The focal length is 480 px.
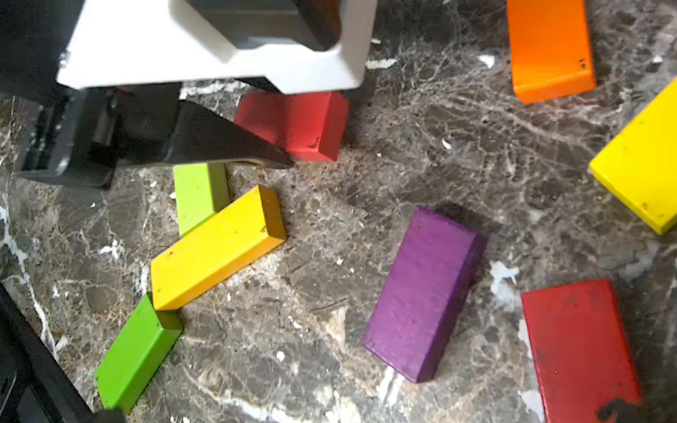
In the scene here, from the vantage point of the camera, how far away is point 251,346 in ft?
0.839

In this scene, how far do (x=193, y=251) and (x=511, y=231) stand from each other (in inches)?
6.82

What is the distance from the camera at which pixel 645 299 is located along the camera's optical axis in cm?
15.8

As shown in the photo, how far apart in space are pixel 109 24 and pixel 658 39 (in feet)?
0.612

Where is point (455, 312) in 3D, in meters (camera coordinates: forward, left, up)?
(0.189, -0.047, -0.036)

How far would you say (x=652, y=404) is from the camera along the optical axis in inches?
6.02

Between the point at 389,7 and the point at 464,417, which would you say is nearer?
the point at 464,417

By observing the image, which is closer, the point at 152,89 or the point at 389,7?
the point at 152,89

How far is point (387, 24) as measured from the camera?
24.5 cm

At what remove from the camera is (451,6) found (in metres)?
0.224

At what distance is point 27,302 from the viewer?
0.403 metres

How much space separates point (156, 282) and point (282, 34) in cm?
21.8

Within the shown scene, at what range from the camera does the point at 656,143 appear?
0.495 feet

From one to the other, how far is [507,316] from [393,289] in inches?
1.77

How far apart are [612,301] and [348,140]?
0.455 ft

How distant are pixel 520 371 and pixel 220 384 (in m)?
0.157

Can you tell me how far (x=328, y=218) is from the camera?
0.243 metres

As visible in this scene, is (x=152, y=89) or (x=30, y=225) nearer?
(x=152, y=89)

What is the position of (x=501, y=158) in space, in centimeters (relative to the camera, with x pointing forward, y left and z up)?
(19.5, -6.9, 2.1)

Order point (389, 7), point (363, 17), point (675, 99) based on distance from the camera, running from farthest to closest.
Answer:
1. point (389, 7)
2. point (675, 99)
3. point (363, 17)

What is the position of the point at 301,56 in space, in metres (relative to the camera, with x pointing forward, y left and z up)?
(0.112, 0.009, 0.035)

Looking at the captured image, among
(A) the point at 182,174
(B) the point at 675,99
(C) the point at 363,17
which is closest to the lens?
(C) the point at 363,17

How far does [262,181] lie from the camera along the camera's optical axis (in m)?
0.276
